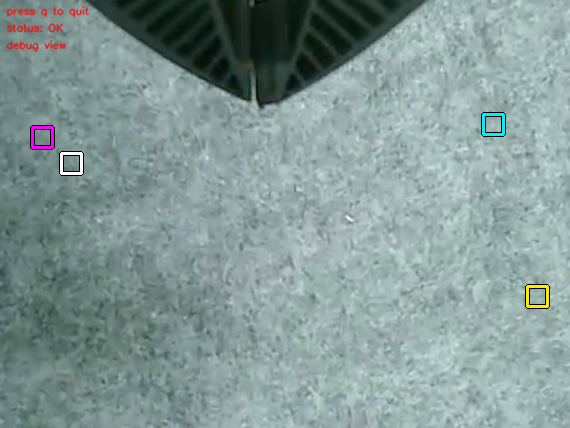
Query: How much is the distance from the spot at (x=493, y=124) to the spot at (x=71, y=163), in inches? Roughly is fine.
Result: 6in
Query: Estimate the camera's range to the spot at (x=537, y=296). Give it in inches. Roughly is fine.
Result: 10in
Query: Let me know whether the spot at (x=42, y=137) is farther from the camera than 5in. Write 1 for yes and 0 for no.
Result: 1
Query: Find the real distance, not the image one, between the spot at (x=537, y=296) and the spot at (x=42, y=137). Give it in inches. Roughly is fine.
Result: 7in
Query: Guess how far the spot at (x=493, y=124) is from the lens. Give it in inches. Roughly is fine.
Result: 10in
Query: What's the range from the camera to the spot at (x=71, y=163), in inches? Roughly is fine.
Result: 9in
